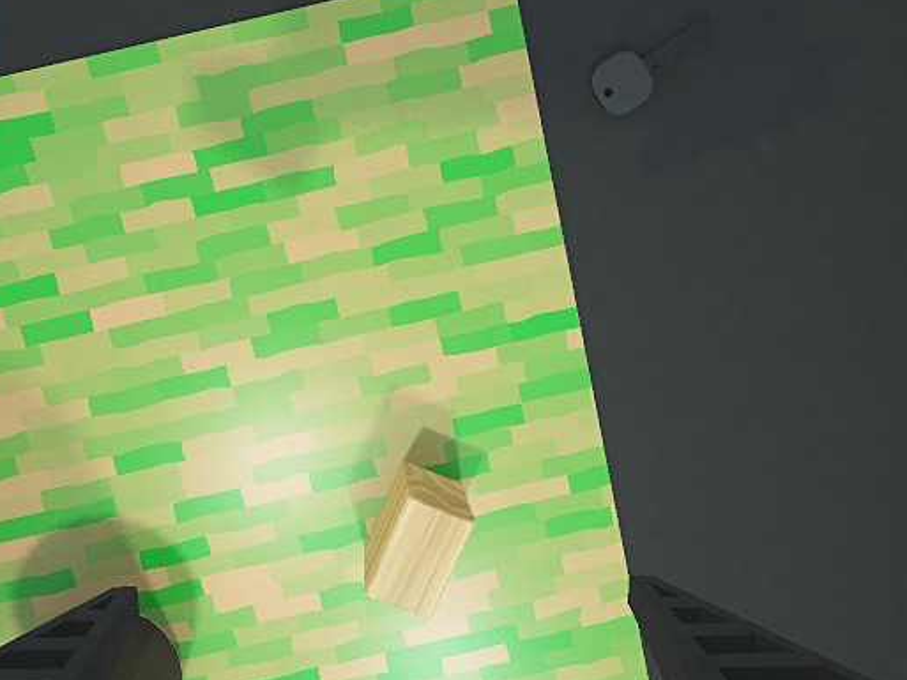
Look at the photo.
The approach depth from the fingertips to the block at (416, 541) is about 116 millimeters.
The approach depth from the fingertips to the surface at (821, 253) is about 168 millimeters.
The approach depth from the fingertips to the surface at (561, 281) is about 163 millimeters.
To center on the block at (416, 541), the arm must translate right.
